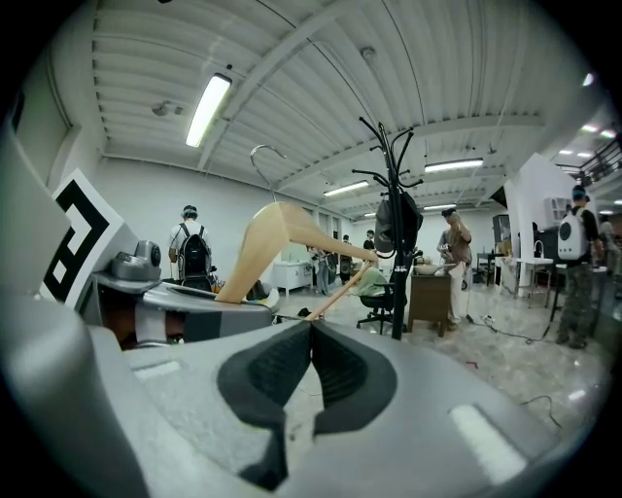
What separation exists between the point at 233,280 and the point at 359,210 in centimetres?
551.5

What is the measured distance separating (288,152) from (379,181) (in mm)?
2594

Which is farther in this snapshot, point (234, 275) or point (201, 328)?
point (234, 275)

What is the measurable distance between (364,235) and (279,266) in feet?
10.90

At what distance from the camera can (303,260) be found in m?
4.17

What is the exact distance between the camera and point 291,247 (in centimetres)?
419.0

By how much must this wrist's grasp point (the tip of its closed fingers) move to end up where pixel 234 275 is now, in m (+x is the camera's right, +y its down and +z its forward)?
(-0.065, -0.029, 0.020)

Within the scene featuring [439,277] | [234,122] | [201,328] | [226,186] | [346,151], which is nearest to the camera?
[201,328]

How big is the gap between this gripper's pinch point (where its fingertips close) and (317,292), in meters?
3.91

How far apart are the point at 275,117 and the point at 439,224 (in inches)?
222.31

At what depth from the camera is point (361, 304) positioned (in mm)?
2788

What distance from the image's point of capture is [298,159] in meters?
2.75

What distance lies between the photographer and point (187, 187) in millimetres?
2300

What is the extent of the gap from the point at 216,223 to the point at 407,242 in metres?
3.30

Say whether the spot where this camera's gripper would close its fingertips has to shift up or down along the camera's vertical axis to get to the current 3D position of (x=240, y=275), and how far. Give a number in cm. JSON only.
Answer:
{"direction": "up", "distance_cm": 2.8}

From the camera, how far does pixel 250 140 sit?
2.07m

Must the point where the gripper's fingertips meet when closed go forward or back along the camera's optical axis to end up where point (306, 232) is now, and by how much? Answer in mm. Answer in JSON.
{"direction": "forward", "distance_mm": 72}

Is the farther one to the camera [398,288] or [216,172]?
[216,172]

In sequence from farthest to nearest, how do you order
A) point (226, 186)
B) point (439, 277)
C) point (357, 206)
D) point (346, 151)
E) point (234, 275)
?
1. point (357, 206)
2. point (226, 186)
3. point (346, 151)
4. point (439, 277)
5. point (234, 275)

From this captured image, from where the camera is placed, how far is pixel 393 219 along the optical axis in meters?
0.63

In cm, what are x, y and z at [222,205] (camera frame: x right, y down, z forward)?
(-196.1, -95.4, 284.7)

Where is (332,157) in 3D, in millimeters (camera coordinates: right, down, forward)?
(408, -1814, 2596)

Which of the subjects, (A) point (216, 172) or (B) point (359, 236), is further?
(B) point (359, 236)

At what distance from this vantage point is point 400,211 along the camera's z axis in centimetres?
59.9

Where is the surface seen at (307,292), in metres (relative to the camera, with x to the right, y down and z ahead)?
(-0.121, 1.155, 3.875)

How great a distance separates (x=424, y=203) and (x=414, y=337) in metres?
4.90

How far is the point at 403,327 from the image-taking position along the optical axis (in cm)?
162.1
